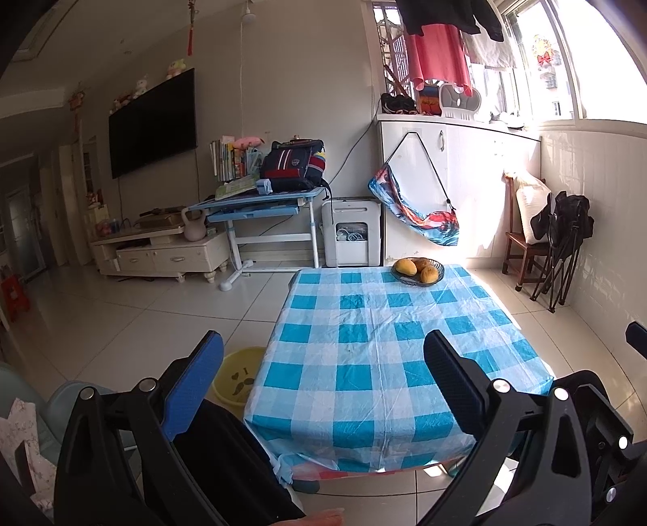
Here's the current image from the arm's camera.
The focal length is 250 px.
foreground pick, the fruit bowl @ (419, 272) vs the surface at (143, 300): fruit bowl @ (419, 272)
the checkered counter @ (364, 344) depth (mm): 429
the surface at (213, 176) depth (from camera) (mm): 1744
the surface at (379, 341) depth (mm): 434
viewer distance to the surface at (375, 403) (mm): 306
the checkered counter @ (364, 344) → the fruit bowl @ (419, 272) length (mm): 314
